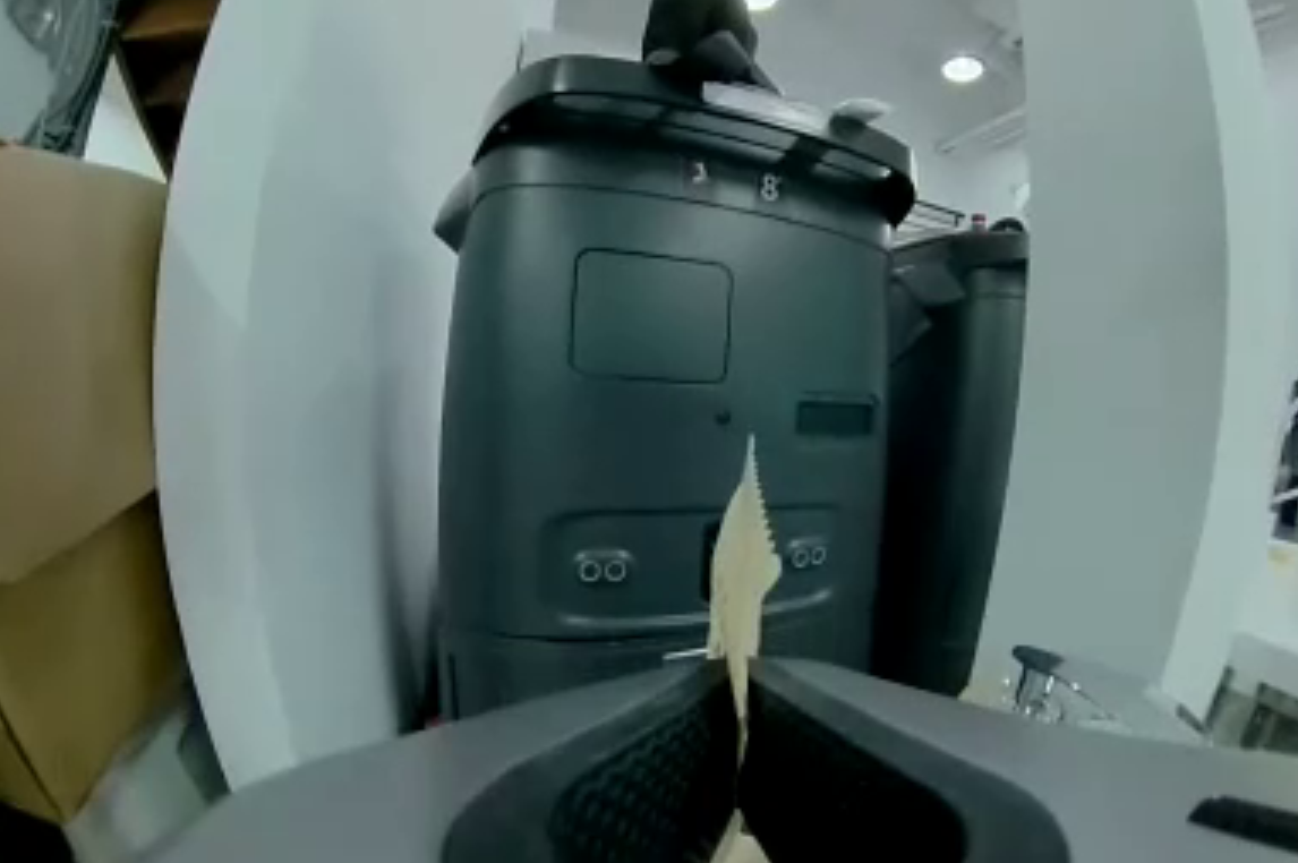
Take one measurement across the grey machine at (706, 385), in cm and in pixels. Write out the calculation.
Real size ≈ 50.5 cm
Edges: (448, 387), (886, 384)
Apparent size = √((886 − 448)² + (387 − 384)²) = 438 px
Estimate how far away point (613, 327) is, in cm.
49.0
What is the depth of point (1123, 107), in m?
0.421
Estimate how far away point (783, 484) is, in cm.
56.9
